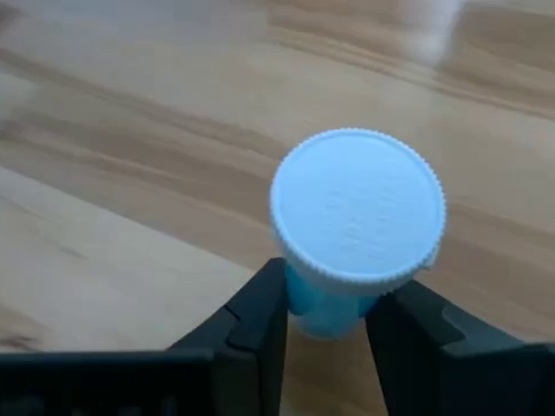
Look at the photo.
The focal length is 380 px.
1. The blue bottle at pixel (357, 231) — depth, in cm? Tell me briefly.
The estimated depth of the blue bottle at pixel (357, 231) from the camera is 5.5 cm.
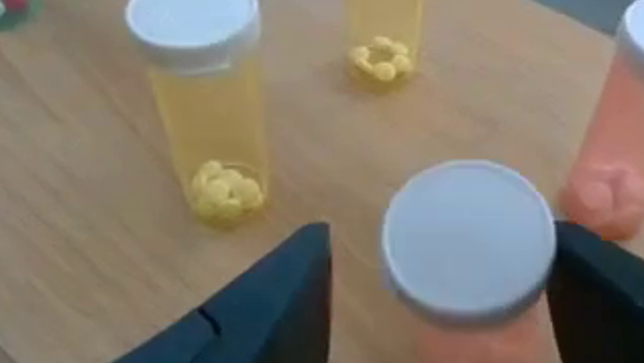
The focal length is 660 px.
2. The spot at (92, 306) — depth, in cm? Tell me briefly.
The estimated depth of the spot at (92, 306) from the camera is 16.2 cm.
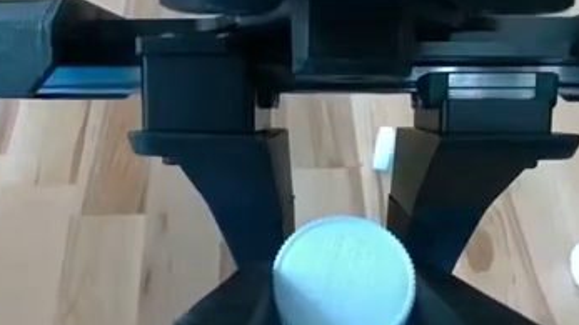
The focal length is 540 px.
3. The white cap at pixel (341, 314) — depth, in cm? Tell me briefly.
The estimated depth of the white cap at pixel (341, 314) from the camera is 9.0 cm.
